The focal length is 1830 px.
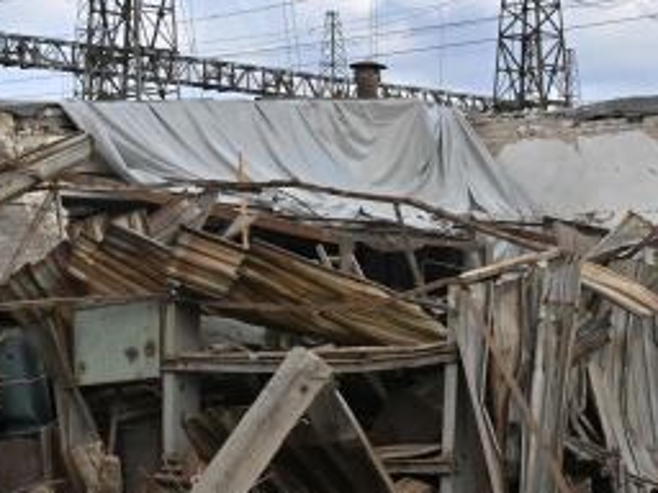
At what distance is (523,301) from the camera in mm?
11514

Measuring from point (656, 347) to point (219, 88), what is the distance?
148ft

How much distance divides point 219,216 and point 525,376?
4017 mm

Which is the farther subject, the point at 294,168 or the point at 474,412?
the point at 294,168

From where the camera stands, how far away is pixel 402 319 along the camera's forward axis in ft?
41.0

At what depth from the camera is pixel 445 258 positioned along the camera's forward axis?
776 inches

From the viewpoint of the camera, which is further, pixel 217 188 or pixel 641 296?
pixel 217 188

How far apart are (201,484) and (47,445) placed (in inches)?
138

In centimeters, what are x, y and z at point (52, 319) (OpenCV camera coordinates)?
(-191, 51, 1328)

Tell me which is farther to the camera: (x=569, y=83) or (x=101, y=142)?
(x=569, y=83)

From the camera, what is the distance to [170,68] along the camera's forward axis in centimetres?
4230

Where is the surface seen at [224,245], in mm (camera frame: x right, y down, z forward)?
(-702, -8, 12811)

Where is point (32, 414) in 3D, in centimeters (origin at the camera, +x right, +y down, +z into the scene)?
(-210, 121, 1360)

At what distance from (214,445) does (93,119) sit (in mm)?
10189

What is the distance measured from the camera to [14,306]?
13.1m

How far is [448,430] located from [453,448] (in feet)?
0.38

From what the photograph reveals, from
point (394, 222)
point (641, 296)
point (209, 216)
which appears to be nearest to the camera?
point (641, 296)

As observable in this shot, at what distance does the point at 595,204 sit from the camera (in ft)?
87.1

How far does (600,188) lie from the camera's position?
26.6 metres

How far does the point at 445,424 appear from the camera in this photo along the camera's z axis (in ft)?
38.0

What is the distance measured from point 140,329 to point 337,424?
1955 mm

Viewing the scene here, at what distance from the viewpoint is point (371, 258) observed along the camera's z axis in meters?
19.2

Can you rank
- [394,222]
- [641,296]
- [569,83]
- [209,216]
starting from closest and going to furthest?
1. [641,296]
2. [209,216]
3. [394,222]
4. [569,83]
